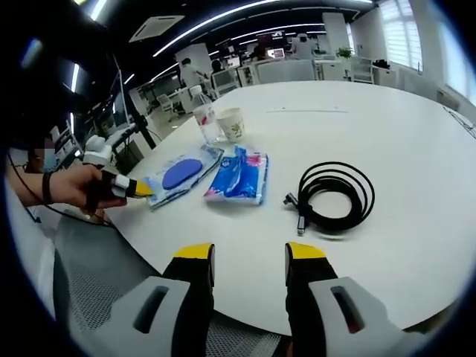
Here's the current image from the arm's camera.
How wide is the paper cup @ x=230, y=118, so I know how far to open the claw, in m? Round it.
About 0.06 m.

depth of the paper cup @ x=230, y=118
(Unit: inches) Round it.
About 15 in.

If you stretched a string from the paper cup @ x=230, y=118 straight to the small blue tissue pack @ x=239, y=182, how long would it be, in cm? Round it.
About 19 cm.

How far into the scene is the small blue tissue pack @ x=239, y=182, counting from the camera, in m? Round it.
About 0.27 m.

